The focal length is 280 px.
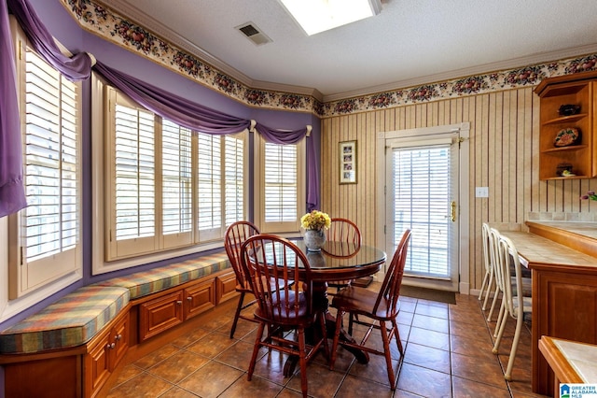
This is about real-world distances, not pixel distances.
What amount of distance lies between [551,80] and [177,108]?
3668 mm

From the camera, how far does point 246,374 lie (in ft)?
6.08

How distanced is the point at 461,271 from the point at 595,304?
1916 millimetres

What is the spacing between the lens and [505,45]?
277 centimetres

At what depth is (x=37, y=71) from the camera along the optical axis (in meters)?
1.54

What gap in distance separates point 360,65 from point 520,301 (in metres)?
2.73

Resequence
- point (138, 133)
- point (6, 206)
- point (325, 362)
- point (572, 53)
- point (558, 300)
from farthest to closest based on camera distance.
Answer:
point (572, 53)
point (138, 133)
point (325, 362)
point (558, 300)
point (6, 206)

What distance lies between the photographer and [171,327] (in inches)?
89.0

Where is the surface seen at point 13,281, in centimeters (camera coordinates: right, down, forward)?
(-143, 41, 139)

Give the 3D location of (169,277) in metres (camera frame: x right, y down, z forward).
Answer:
(-1.04, 0.64, 2.23)

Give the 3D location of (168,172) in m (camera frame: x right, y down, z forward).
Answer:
(-1.22, -0.25, 2.59)

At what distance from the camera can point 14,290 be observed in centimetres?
139

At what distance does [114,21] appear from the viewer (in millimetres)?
2180

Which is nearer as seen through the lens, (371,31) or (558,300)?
(558,300)

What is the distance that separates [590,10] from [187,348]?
425cm

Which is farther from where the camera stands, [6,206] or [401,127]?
[401,127]

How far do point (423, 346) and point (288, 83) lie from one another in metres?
3.32

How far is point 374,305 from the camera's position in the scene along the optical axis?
72.6 inches

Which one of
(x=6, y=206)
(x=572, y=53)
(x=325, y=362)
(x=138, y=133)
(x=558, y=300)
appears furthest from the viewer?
(x=572, y=53)

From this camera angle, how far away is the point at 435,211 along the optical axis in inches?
140

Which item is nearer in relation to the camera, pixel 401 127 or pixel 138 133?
pixel 138 133

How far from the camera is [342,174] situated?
4.14 m

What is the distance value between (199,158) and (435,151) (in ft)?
9.40
